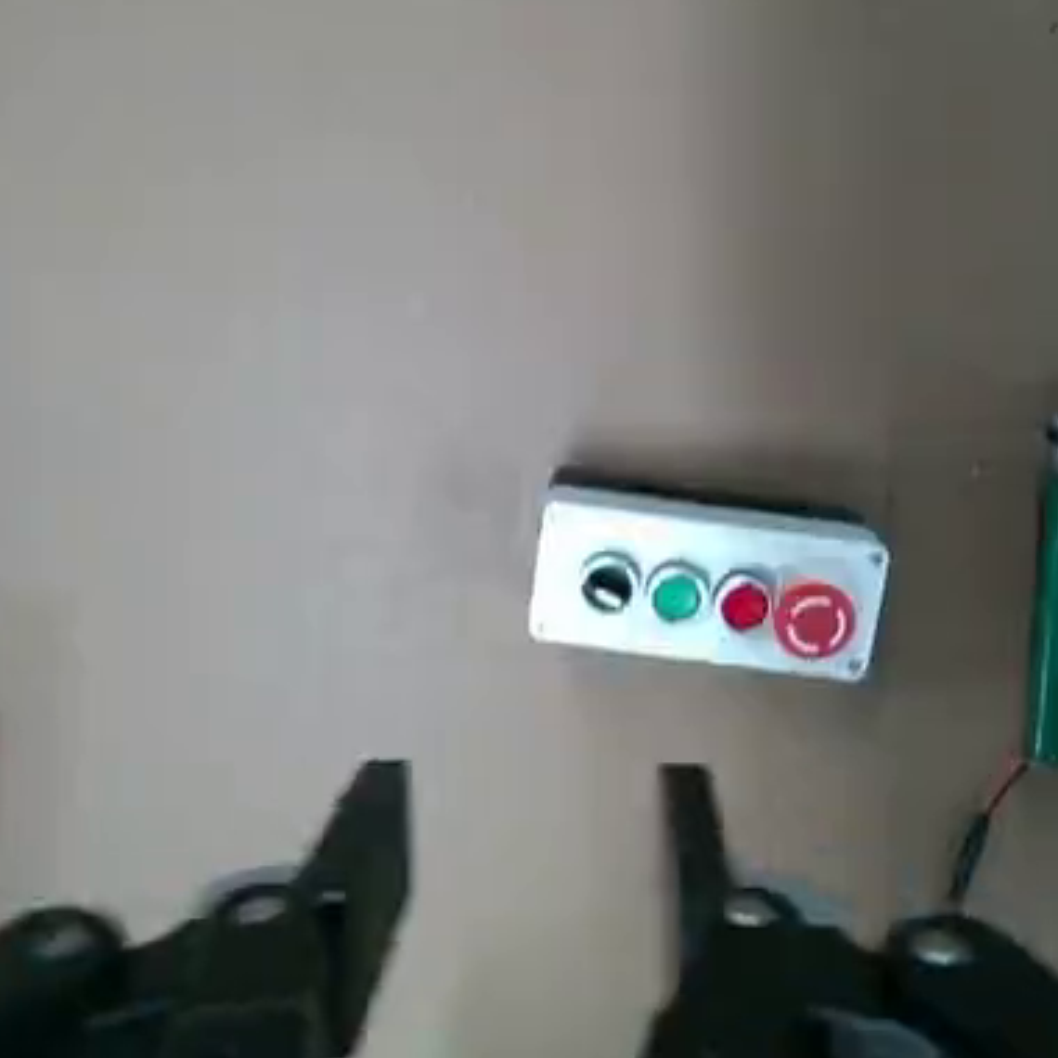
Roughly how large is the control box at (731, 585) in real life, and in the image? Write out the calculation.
Actual span ≈ 16.8 cm
Edges: (539, 561), (881, 604)
Span in the image = √((881 - 539)² + (604 - 561)²) = 345 px
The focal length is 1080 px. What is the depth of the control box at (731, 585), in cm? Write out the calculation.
Distance from the camera = focal length × actual span / span in the image = 1080 × 16.8 / 345 = 52.6 cm
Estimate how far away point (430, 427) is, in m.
0.578
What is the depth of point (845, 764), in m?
0.622
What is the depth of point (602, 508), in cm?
52.4
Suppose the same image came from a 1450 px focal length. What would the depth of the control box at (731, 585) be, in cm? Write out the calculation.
Distance from the camera = focal length × actual span / span in the image = 1450 × 16.8 / 345 = 70.6 cm
